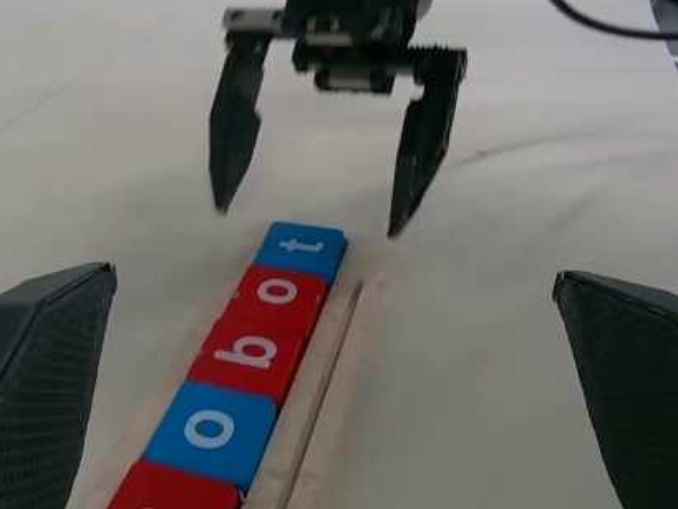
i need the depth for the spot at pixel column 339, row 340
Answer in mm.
233 millimeters

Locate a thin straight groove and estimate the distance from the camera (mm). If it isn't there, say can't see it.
column 317, row 403, 206 millimeters

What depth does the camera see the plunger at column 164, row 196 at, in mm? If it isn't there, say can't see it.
can't see it

